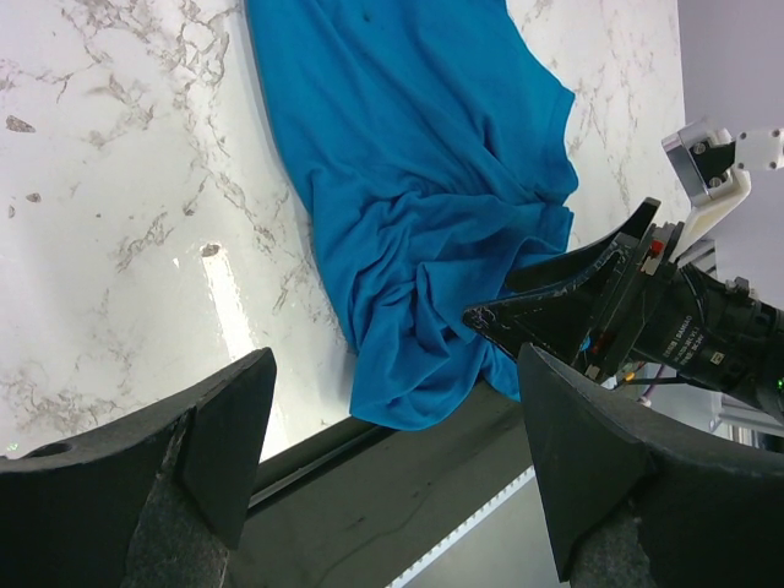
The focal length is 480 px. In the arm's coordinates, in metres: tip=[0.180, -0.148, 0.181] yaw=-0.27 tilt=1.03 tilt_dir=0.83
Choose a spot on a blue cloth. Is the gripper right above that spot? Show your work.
Blue cloth: at (418, 119)
Spot straight below the gripper: (221, 324)
Error right in the picture ≈ 0.143 m
Error up in the picture ≈ 0.148 m
Picture right, in the arm's axes = (cos(yaw), sin(yaw)) = (cos(-0.27), sin(-0.27)) = (0.964, -0.267)
Picture up, in the arm's axes = (-sin(yaw), cos(yaw)) = (0.267, 0.964)
Move = error right × picture right + error up × picture up = 0.143 × (0.964, -0.267) + 0.148 × (0.267, 0.964) = (0.177, 0.104) m
Goal = tip + move = (0.180, -0.148) + (0.177, 0.104) = (0.357, -0.044) m
Distance to move = √(0.177² + 0.104²) = 0.205 m
Lined up (within 0.02 m)? 0.205 ≥ 0.02, so no
